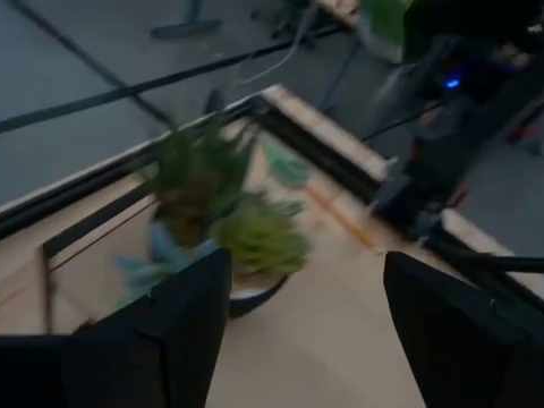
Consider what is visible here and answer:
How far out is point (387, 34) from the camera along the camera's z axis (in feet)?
0.88

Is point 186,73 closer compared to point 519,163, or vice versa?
point 186,73

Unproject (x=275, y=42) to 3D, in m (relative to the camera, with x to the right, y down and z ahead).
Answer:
(0.040, -1.501, 3.416)

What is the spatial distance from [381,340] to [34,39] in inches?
100.45

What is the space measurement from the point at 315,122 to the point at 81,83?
170.4 centimetres

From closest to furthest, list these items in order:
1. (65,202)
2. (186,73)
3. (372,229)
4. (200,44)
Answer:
1. (65,202)
2. (372,229)
3. (186,73)
4. (200,44)

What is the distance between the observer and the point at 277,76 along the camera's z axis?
2857 millimetres

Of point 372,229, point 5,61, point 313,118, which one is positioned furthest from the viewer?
point 5,61

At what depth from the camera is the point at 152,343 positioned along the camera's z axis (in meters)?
0.06

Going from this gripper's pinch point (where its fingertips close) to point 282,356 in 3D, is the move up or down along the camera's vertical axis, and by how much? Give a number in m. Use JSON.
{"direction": "down", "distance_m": 0.094}

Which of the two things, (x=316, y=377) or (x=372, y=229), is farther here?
(x=372, y=229)

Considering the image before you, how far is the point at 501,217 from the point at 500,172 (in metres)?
0.67

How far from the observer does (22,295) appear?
1.220 ft

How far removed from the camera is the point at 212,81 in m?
2.56

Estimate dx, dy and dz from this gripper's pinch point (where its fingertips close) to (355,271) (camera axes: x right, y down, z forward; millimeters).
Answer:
(118, 86, 463)

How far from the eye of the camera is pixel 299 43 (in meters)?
3.47

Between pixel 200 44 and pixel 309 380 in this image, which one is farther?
pixel 200 44

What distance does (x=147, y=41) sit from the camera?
259.9cm

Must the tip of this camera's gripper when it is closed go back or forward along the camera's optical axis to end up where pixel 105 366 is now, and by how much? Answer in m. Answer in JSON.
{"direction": "back", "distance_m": 0.067}

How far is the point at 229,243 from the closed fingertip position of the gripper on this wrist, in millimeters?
127

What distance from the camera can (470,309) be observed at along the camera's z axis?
0.07 m

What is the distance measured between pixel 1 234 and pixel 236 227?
1.048 feet

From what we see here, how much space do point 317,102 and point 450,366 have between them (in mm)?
2860

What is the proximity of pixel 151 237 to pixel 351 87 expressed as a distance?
3.19 metres

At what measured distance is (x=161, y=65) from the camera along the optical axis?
244.9 cm

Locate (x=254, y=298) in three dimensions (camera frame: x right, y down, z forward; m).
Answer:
(-0.011, 0.059, 0.229)

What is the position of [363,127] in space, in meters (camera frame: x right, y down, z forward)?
(0.683, -0.571, 2.728)
